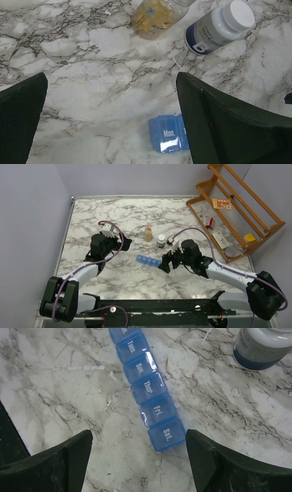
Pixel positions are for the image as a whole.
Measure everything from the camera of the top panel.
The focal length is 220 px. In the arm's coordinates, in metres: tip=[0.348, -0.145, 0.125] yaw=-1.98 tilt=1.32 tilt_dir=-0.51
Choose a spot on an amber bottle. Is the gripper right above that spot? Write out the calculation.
Amber bottle: pixel (164, 4)
Spot straight below the gripper: (78, 107)
Error right in the image ≈ 0.073 m
Error up in the image ≈ 0.103 m
Image right, in the arm's axes = (cos(yaw), sin(yaw)) = (cos(-1.98), sin(-1.98)) = (-0.398, -0.917)
Image up, in the arm's axes = (-sin(yaw), cos(yaw)) = (0.917, -0.398)
Move = error right * image right + error up * image up = 0.073 * (-0.398, -0.917) + 0.103 * (0.917, -0.398) = (0.065, -0.108) m
New position = tip + move = (0.348, -0.145) + (0.065, -0.108) = (0.413, -0.253) m
Distance to move = sqrt(0.065^2 + (-0.108)^2) = 0.126 m
Lined up (within 0.02 m)? 0.126 >= 0.02, so no
